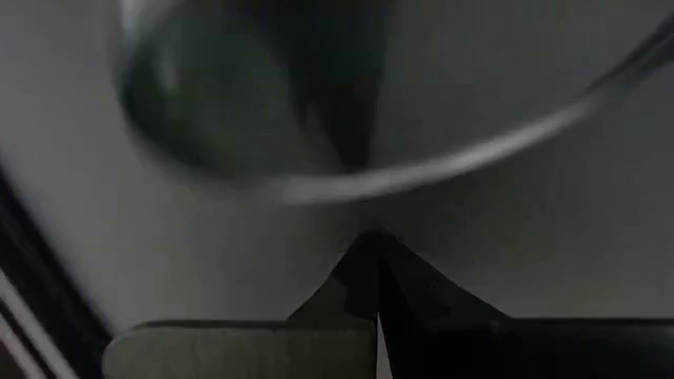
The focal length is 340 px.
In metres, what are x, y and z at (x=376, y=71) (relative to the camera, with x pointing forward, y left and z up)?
(0.103, -0.011, 0.037)

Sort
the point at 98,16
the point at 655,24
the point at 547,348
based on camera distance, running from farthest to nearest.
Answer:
the point at 98,16, the point at 655,24, the point at 547,348

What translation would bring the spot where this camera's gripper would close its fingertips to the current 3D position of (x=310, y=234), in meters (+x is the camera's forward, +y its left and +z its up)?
(0.004, 0.020, 0.005)

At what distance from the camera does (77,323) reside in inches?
5.14

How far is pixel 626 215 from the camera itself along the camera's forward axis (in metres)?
0.10

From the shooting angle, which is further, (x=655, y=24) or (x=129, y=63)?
(x=129, y=63)

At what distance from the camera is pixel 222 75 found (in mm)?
109

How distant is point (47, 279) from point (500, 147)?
0.17 metres

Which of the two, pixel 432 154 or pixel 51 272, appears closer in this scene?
pixel 432 154

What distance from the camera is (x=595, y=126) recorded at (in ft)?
0.32

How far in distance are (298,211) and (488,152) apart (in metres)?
0.06

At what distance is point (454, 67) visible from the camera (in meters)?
0.10

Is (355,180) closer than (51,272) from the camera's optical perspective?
Yes

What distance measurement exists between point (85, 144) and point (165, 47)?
0.05 metres

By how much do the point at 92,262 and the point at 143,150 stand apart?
0.169ft

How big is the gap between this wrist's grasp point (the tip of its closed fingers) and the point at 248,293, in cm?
4.7

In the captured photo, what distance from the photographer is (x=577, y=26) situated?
93 mm

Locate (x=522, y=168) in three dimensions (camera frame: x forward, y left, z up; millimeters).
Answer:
(101, -55, 7)

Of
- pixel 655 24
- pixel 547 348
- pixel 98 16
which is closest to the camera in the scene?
pixel 547 348

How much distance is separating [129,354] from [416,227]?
0.09 m

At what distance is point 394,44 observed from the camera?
10.1cm

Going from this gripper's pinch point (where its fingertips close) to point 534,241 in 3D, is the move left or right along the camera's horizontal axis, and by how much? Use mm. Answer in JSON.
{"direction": "right", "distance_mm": 50}

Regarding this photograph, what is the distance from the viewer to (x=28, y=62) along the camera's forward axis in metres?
0.12

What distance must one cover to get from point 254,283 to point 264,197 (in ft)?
0.10

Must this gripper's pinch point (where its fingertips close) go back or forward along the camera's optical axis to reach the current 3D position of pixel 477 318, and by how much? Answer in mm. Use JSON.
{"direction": "back", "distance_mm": 53}

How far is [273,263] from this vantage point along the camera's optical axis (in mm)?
118

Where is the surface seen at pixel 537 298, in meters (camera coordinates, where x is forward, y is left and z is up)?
(0.107, -0.063, -0.033)
